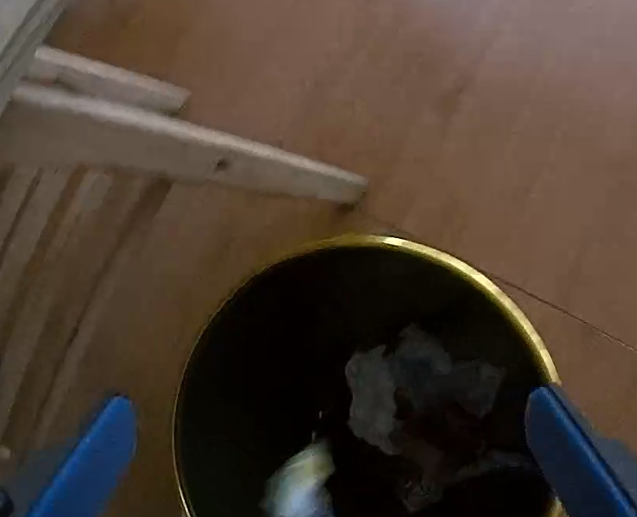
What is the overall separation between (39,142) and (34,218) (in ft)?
1.003

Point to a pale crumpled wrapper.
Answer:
[303,500]

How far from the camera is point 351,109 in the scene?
64.5 centimetres

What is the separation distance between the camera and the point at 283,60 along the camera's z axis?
0.724 meters

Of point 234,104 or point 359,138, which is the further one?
point 234,104

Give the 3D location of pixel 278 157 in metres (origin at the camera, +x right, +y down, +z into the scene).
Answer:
(-0.041, -0.102, 0.478)

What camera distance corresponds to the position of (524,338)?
0.231 meters

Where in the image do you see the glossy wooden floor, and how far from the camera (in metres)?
(564, 62), 0.520 metres

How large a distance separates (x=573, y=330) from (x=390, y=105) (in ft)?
1.214

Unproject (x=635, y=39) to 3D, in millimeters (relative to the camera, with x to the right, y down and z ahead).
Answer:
(410, -288, 479)

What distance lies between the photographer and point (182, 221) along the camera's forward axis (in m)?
0.738

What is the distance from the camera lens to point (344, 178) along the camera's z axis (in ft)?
1.881

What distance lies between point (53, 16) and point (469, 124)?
1.634ft

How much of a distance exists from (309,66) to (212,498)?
0.611 metres

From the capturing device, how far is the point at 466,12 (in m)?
0.598

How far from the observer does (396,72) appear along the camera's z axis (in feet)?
2.054

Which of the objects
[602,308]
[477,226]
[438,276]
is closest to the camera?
[438,276]

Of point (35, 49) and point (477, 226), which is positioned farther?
point (477, 226)

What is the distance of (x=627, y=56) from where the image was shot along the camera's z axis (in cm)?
48.2
